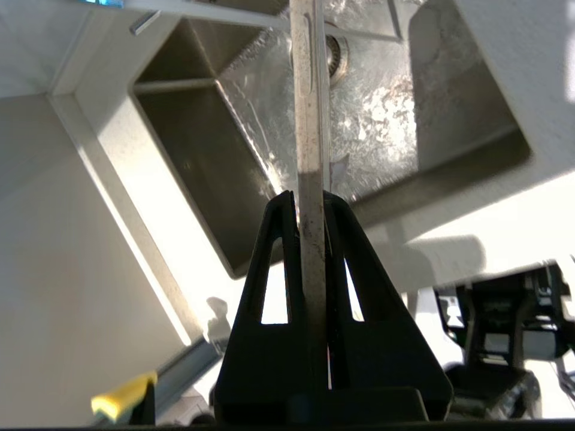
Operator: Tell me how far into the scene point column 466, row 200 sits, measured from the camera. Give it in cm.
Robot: 44.8cm.
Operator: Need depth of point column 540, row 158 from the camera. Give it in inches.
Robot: 15.6in.
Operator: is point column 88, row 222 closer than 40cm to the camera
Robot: No.
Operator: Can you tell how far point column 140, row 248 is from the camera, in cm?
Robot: 79.8cm.
